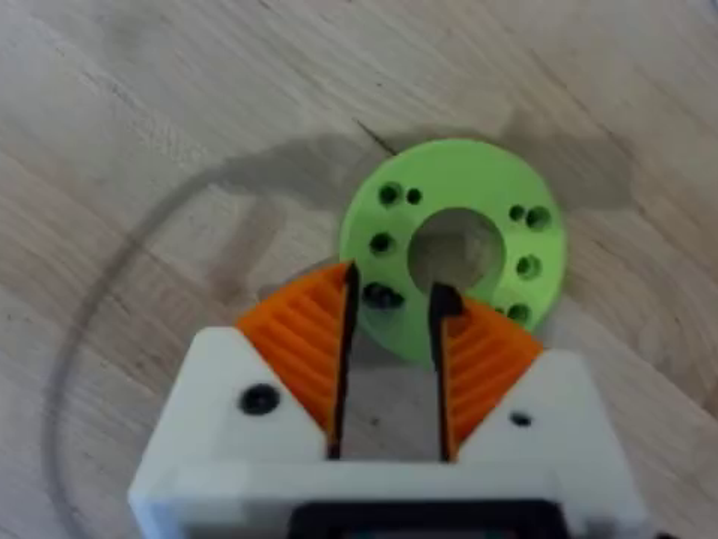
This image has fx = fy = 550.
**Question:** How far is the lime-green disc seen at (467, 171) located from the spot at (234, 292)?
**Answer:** about 103 millimeters

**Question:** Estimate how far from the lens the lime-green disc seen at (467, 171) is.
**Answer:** about 201 millimeters

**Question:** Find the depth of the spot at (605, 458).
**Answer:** about 118 millimeters

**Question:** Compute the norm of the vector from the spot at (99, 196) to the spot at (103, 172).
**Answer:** about 9 millimeters

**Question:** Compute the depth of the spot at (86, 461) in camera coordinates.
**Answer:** about 229 millimeters

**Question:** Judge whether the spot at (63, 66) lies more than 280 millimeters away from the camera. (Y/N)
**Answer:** N

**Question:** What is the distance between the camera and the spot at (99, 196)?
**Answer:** about 214 millimeters

